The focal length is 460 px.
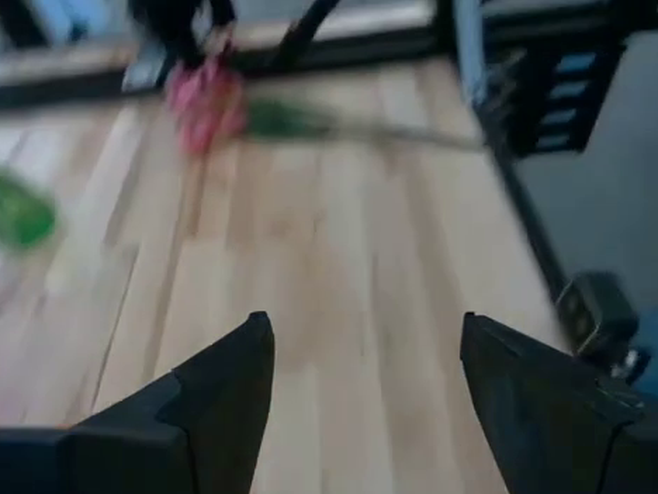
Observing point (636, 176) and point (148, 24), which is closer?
point (148, 24)

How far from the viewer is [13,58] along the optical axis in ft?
2.45

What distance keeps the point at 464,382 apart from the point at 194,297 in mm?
235

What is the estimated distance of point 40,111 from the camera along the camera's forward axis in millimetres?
643

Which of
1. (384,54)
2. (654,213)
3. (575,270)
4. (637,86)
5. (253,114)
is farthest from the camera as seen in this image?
(637,86)

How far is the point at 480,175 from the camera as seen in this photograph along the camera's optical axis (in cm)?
46.0

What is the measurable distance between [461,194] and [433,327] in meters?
0.15

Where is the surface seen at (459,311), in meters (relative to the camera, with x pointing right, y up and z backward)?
(0.104, -0.052, -0.363)

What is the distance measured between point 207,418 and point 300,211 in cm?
39.8

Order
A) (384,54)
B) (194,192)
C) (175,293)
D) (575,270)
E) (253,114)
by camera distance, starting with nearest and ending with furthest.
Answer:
(575,270)
(175,293)
(194,192)
(253,114)
(384,54)

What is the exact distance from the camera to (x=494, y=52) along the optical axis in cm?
60.3

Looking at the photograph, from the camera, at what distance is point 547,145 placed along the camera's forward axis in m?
0.70

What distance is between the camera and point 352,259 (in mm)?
410

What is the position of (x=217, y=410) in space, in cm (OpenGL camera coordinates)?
(-1.7, -2.4, -6.7)

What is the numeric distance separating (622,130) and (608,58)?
1.32 m

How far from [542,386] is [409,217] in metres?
0.37

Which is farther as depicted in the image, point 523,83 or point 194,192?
point 523,83

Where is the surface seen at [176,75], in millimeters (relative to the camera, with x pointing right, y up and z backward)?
(-194, 218, -579)

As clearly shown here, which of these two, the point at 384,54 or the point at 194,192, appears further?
the point at 384,54

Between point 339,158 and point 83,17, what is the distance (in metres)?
3.17

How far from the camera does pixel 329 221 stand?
0.44m

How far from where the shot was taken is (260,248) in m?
0.43

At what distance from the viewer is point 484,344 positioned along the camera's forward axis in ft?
0.30
